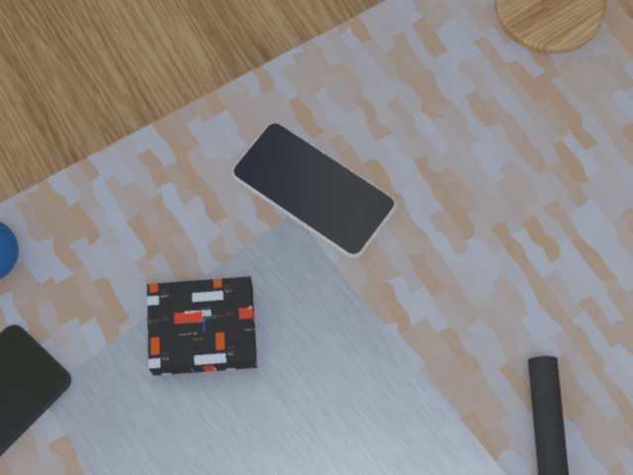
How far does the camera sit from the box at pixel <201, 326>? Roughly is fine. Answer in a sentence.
Relative to the camera, the box at pixel <201, 326> sits at a depth of 888 mm.
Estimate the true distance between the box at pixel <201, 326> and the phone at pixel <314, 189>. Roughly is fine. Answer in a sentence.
A string stretched from the box at pixel <201, 326> to the phone at pixel <314, 189> would measure 164 mm.
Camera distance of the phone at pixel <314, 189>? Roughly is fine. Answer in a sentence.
The phone at pixel <314, 189> sits 952 mm from the camera.
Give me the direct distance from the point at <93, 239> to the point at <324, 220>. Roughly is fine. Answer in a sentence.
As the crow flies, the point at <93, 239> to the point at <324, 220> is 209 mm.
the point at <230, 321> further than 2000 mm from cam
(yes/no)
no
